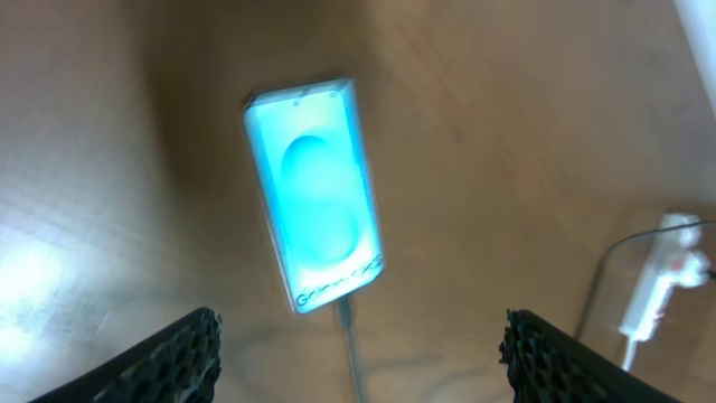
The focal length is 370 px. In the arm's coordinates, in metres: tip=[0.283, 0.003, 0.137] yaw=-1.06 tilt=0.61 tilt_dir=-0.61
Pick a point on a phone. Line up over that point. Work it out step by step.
Phone: at (302, 123)
Spot straight below the gripper: (228, 214)
Error right in the image ~ 0.046 m
Error up in the image ~ 0.055 m
Image right, in the arm's axes = (cos(yaw), sin(yaw)) = (cos(-1.06), sin(-1.06)) = (0.489, -0.872)
Image up, in the arm's axes = (-sin(yaw), cos(yaw)) = (0.872, 0.489)
Move = error right * image right + error up * image up = 0.046 * (0.489, -0.872) + 0.055 * (0.872, 0.489) = (0.070, -0.013) m
Goal = tip + move = (0.283, 0.003) + (0.070, -0.013) = (0.353, -0.010) m
Length of the move = sqrt(0.070**2 + (-0.013)**2) = 0.071 m
Lined up to begin with (within 0.02 m)? 0.071 >= 0.02, so no
